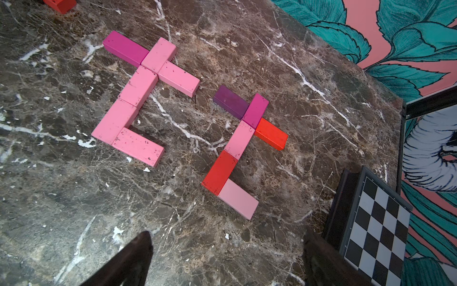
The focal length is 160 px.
With 30 centimeters more along my pointing direction, would I still be short of the magenta block @ <118, 44>?
=> no
Compute the distance between the fingertips and the red foot block @ <221, 170>. I need it in centimetres.
=> I'd put it at 15.5 centimeters.
Relative to the TCP, is the pale pink block @ <235, 197> off to the right?
=> yes
alignment move for the magenta block @ <118, 44> in centimetres?
=> Roughly 17.1 centimeters to the left and 11.0 centimeters up.
